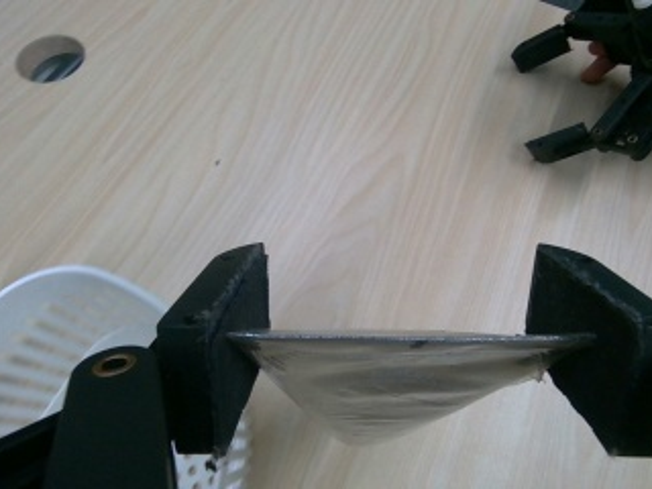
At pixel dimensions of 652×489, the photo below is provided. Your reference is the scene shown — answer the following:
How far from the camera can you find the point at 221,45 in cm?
36.5

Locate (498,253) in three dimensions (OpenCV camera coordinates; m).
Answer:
(0.115, 0.006, 0.288)

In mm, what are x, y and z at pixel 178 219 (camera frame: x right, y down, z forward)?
(-97, -17, 302)

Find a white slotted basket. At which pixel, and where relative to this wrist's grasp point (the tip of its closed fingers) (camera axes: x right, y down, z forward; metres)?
(27,335), offset (-0.142, 0.030, 0.080)

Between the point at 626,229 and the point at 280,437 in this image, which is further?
the point at 626,229

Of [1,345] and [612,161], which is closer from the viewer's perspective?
[1,345]

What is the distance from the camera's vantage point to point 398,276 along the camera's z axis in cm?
28.2

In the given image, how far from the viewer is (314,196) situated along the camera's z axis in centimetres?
30.7

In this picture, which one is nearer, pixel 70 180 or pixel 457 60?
pixel 70 180

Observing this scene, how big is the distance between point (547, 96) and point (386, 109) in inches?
5.22

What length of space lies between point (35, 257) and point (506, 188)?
0.317 m

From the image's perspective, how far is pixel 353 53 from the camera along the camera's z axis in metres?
0.360

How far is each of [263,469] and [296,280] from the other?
10.8 centimetres

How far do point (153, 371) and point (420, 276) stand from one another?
23.2cm

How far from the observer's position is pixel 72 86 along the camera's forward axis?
0.350 m

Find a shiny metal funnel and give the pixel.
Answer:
[388,382]

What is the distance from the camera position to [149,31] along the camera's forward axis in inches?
14.63

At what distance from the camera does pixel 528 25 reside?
0.373 m

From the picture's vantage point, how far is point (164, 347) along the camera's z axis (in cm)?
7.1
